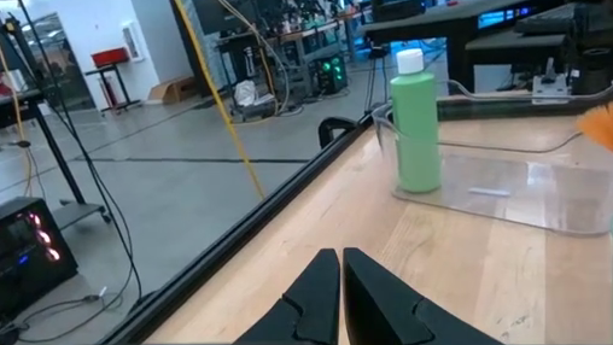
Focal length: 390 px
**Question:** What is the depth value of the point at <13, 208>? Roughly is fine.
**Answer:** 7 ft

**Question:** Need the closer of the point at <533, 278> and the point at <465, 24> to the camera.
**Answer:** the point at <533, 278>

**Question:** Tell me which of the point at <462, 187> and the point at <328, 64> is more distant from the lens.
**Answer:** the point at <328, 64>

